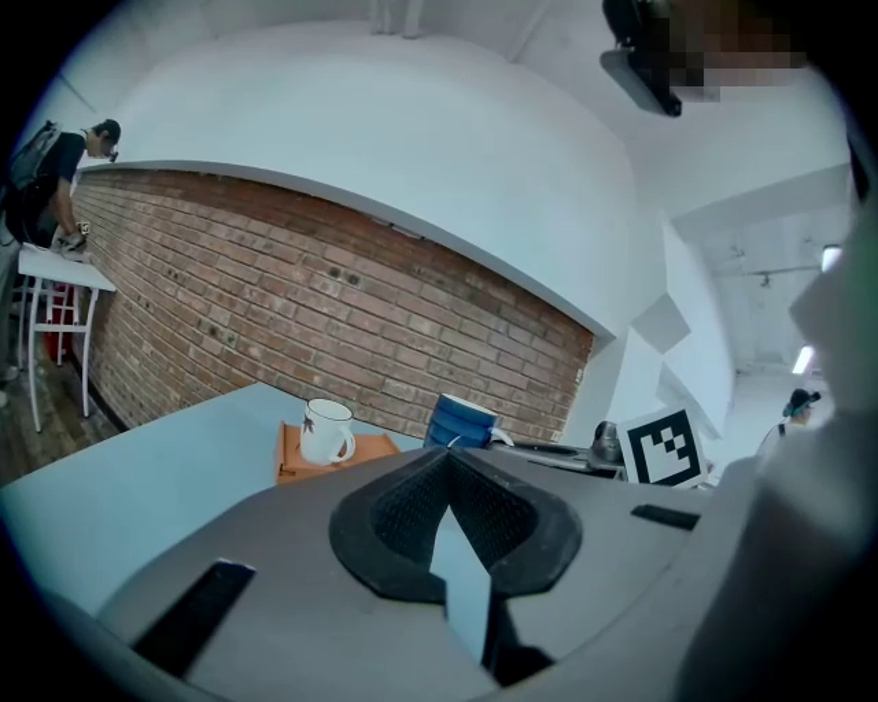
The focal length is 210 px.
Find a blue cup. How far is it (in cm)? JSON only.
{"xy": [465, 421], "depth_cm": 20.5}
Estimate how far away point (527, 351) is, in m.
0.78
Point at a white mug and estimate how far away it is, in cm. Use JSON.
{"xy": [325, 429], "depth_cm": 26.6}
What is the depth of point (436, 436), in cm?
21.6
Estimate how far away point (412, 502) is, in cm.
7.4
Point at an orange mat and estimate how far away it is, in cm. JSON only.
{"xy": [295, 454], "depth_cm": 26.7}
